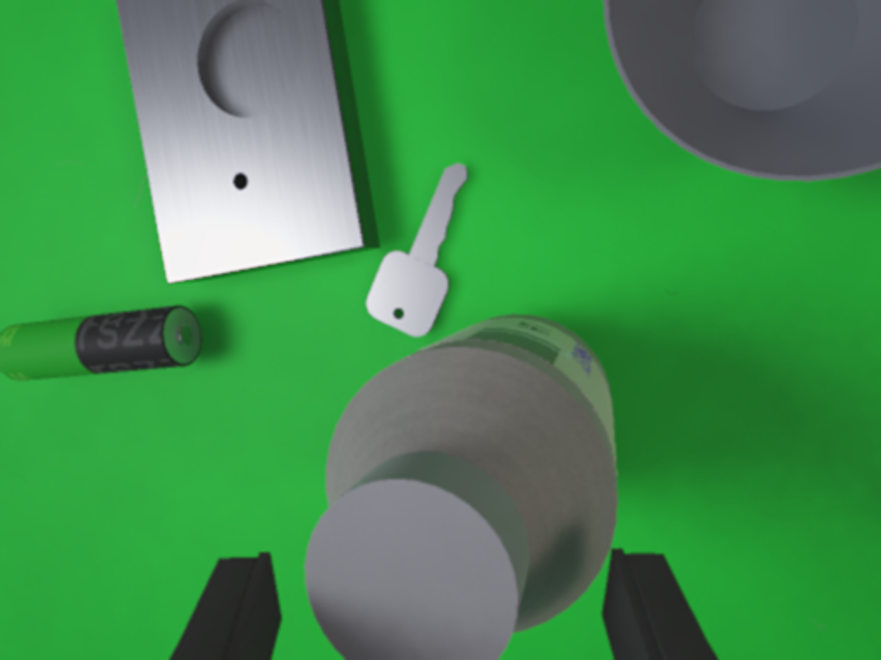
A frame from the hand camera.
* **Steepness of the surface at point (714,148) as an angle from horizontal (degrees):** 60
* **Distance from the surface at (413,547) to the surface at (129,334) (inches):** 6
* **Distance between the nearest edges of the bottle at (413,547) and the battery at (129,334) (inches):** 3
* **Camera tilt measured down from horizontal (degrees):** 74
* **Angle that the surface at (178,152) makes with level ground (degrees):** 0
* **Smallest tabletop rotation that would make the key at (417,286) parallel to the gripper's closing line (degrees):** 65
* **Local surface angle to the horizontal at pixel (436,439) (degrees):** 57
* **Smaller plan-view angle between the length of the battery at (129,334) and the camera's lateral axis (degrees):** 7
